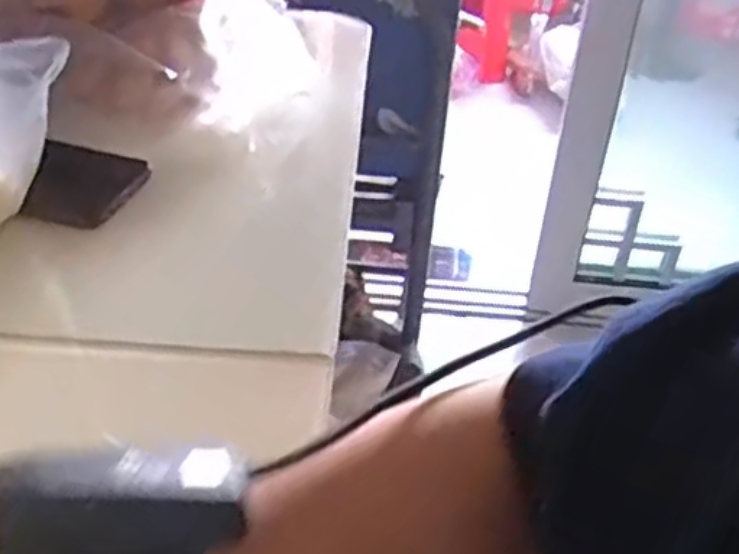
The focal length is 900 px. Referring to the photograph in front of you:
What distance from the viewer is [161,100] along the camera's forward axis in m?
0.654

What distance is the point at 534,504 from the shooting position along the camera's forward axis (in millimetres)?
292

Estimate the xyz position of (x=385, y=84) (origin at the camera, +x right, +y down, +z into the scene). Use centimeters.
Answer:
(2.4, -27.9, 129.8)

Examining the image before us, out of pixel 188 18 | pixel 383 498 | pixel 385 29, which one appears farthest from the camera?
pixel 385 29

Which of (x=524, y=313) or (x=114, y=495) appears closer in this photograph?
(x=114, y=495)

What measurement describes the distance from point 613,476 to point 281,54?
1.796ft

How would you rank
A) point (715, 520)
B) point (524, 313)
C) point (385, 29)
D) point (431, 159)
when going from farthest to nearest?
point (524, 313) → point (431, 159) → point (385, 29) → point (715, 520)

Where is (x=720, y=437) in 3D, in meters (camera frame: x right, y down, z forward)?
(0.100, 0.045, 0.253)

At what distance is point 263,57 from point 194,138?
0.376 ft

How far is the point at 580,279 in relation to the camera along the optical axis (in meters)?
1.788

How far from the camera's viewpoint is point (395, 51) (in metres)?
1.267

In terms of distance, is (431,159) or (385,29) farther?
(431,159)

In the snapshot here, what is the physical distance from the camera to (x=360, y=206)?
147.3 centimetres

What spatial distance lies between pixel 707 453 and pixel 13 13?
0.567 meters

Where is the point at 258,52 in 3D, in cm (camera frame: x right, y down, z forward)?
(-9.1, -18.6, 74.5)

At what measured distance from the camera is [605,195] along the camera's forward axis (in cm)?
172.2

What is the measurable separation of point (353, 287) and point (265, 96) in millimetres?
815

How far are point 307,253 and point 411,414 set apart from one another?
55.6 cm

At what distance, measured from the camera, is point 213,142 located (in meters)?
0.686

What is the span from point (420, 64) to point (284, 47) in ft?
1.900

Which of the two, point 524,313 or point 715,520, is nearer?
point 715,520

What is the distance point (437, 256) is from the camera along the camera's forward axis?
1.963m

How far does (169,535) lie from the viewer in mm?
263
